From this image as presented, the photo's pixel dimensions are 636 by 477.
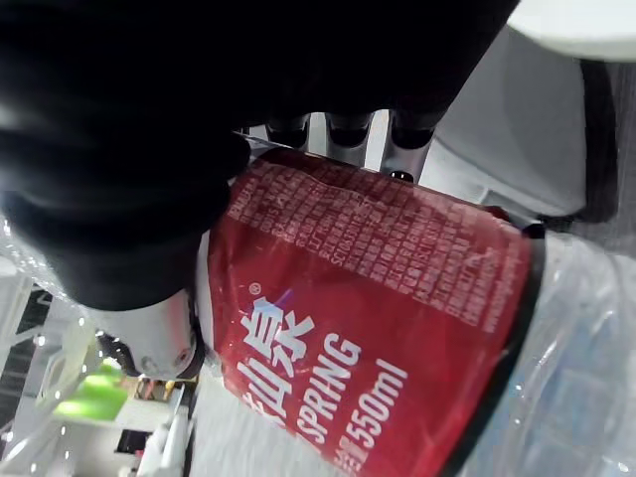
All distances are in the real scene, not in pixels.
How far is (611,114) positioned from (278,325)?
90.1 centimetres

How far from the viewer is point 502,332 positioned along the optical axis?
63 millimetres

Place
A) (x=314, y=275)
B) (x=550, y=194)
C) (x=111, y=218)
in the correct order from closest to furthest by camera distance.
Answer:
(x=111, y=218), (x=314, y=275), (x=550, y=194)

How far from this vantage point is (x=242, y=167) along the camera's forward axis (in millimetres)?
64

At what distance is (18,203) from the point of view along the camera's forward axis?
0.051 metres

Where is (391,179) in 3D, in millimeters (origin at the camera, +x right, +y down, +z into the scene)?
(23, -20, 86)

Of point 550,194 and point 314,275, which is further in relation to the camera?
point 550,194

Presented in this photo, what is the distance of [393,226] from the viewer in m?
0.074

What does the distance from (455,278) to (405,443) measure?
0.038 m

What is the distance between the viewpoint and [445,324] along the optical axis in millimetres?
65

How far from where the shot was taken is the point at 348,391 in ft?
0.225

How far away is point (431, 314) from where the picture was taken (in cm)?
6.6

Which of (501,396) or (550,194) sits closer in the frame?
(501,396)

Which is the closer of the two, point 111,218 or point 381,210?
point 111,218

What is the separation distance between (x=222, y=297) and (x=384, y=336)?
4.1cm

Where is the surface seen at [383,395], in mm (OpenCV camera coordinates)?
(16, 31, 66)

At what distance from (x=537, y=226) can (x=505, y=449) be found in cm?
5.4

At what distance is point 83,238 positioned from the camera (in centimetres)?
5.2

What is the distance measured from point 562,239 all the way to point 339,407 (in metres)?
0.067

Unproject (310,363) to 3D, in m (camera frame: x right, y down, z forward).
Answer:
(0.000, 0.026, 0.071)

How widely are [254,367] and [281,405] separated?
1.2cm

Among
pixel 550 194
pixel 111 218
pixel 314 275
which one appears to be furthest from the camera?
pixel 550 194

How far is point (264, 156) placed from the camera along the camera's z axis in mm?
88
